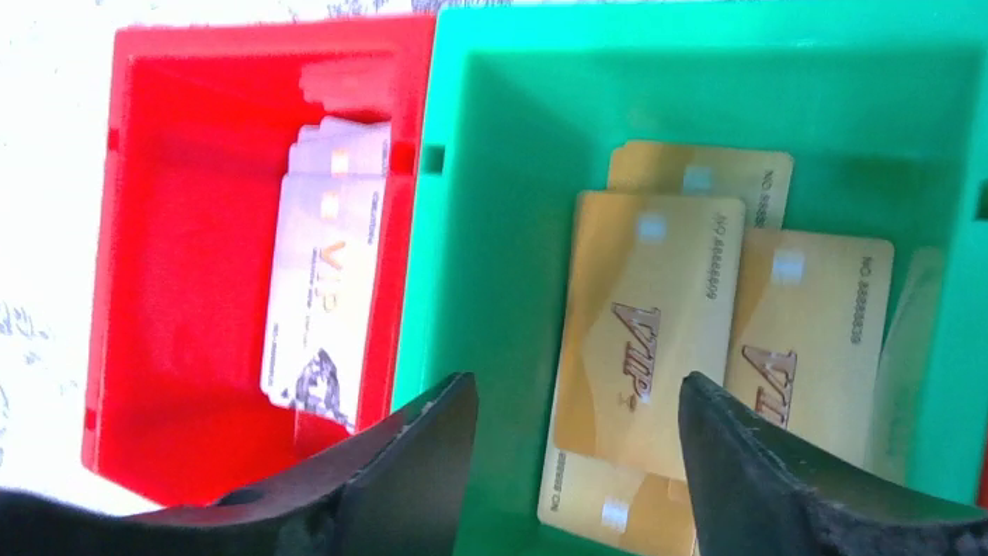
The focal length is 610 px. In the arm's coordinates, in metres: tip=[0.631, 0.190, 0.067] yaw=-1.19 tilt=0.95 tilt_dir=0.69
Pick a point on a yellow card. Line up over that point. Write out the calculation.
Yellow card: at (656, 253)
Where the gripper would land: (630, 368)
Gap right in the picture ≈ 0.009 m
Gap up in the picture ≈ 0.036 m
Picture right, in the arm's axes = (cos(yaw), sin(yaw)) = (cos(-1.19), sin(-1.19)) = (0.372, -0.928)
Picture up, in the arm's axes = (-sin(yaw), cos(yaw)) = (0.928, 0.372)
Move = gap right · picture right + gap up · picture up = 0.009 · (0.372, -0.928) + 0.036 · (0.928, 0.372) = (0.037, 0.005) m
New position = tip + move = (0.631, 0.190) + (0.037, 0.005) = (0.668, 0.195) m
Length of the move = √(0.037² + 0.005²) = 0.037 m
Already lined up (within 0.02 m)? 0.037 ≥ 0.02, so no
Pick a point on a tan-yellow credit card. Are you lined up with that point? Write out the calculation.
Tan-yellow credit card: at (651, 167)
Where the gripper would land: (630, 368)
Gap right in the picture ≈ 0.006 m
Gap up in the picture ≈ 0.064 m
Picture right, in the arm's axes = (cos(yaw), sin(yaw)) = (cos(-1.19), sin(-1.19)) = (0.372, -0.928)
Picture up, in the arm's axes = (-sin(yaw), cos(yaw)) = (0.928, 0.372)
Move = gap right · picture right + gap up · picture up = 0.006 · (0.372, -0.928) + 0.064 · (0.928, 0.372) = (0.062, 0.018) m
New position = tip + move = (0.631, 0.190) + (0.062, 0.018) = (0.693, 0.208) m
Length of the move = √(0.062² + 0.018²) = 0.065 m
Lined up (within 0.02 m)? 0.065 ≥ 0.02, so no
